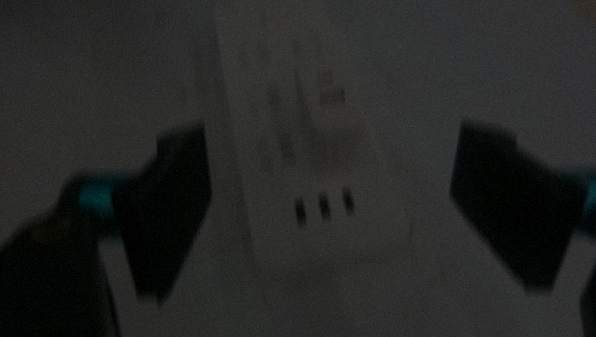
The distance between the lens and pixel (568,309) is 19.6 centimeters.
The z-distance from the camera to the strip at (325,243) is 18.4 centimeters.
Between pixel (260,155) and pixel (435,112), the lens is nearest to pixel (260,155).
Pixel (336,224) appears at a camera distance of 18.9 centimeters.
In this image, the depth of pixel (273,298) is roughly 20.0 centimeters.
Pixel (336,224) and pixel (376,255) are 3.5 centimeters apart.
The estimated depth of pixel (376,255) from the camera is 20.3 centimeters.
